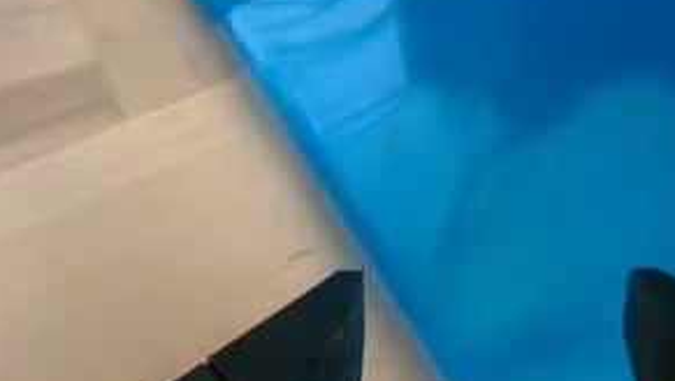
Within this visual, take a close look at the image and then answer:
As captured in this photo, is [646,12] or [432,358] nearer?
[432,358]

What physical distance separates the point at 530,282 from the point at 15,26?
0.401 feet

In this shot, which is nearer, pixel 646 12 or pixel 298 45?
pixel 298 45

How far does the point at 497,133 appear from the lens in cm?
17.6

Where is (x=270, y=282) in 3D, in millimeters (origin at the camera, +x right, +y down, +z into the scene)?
(-14, 19, 159)

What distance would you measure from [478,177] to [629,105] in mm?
49

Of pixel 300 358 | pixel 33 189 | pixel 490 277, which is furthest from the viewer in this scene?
pixel 490 277

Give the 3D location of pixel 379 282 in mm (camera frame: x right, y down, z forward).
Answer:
(10, 20, 166)

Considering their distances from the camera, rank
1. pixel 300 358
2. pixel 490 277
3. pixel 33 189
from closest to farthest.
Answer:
pixel 300 358, pixel 33 189, pixel 490 277

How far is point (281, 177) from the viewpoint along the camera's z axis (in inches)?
6.37

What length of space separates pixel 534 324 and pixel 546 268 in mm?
13

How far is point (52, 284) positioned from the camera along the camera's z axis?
14.7 centimetres

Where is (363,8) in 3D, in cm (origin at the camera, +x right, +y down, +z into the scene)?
(0.6, -4.1, 16.9)

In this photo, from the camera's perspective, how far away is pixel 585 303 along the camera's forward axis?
178mm

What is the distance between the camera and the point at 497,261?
17.3 centimetres

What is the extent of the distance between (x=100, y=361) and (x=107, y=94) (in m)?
0.052

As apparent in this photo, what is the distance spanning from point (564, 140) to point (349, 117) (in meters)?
0.056

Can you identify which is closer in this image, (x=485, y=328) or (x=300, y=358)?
(x=300, y=358)

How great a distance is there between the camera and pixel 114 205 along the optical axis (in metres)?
0.152

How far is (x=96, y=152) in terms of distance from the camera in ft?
0.497

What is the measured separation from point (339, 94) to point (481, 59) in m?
0.037

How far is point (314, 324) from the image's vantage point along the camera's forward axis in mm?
87

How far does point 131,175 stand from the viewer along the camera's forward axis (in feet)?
0.502
